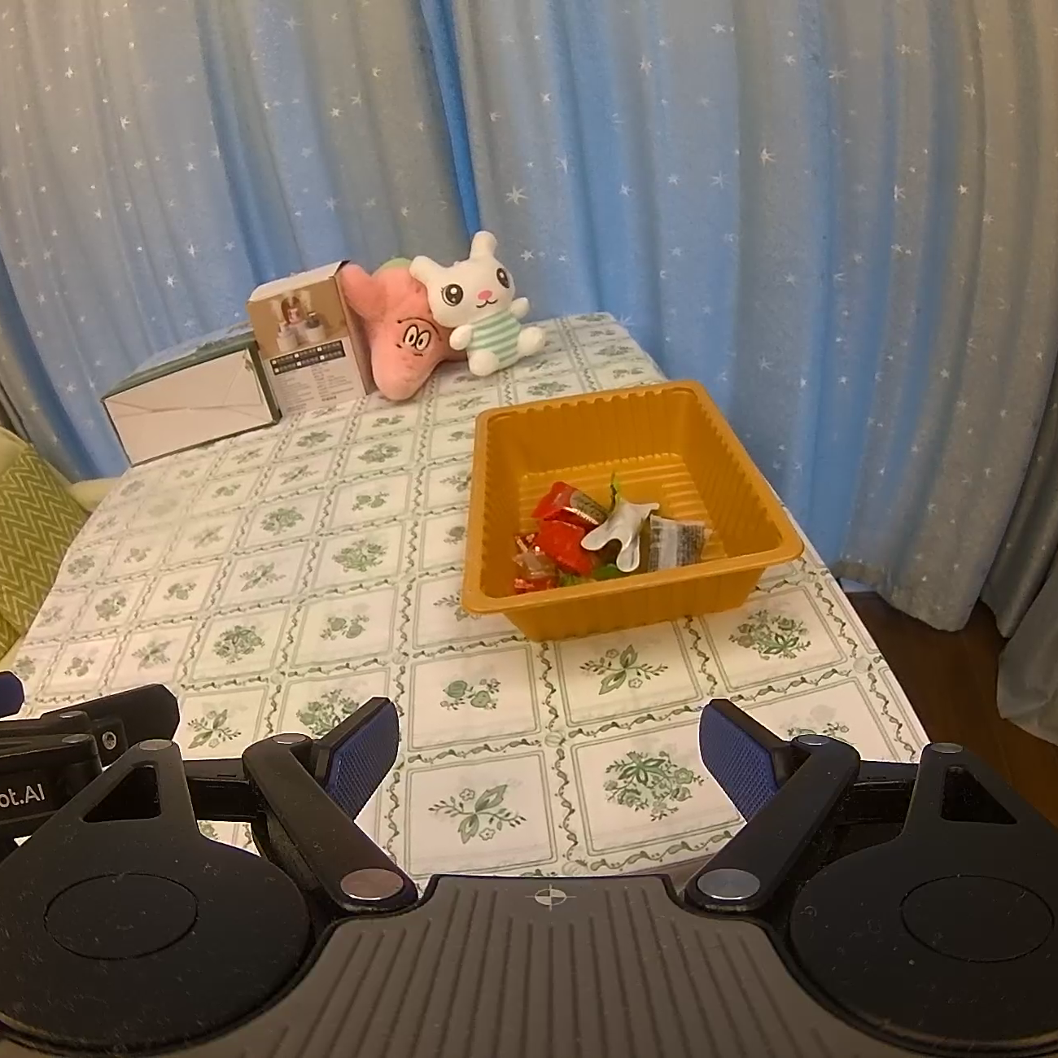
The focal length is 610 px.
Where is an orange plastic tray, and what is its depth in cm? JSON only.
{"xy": [671, 446], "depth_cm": 57.6}
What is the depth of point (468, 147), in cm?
78.0
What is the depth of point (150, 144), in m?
0.764
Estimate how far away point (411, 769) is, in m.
0.355
